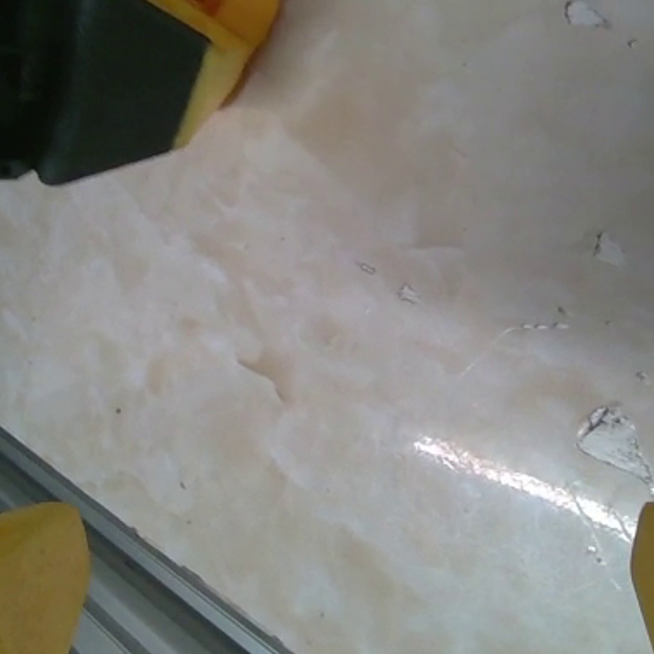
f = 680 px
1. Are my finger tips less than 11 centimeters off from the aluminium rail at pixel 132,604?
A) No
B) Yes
A)
